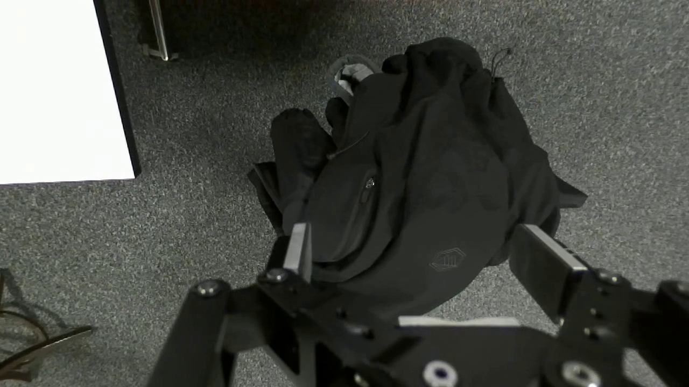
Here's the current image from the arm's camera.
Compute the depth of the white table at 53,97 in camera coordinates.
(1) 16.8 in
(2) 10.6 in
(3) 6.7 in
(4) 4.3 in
1
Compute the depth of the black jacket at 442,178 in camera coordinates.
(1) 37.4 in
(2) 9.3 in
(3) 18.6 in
3
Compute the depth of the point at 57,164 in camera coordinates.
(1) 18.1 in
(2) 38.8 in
1
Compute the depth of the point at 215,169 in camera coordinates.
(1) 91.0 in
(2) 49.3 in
2
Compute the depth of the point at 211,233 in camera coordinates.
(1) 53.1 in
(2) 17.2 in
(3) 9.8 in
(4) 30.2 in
1
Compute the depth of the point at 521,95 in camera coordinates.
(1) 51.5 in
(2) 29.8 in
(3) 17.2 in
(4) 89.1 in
1
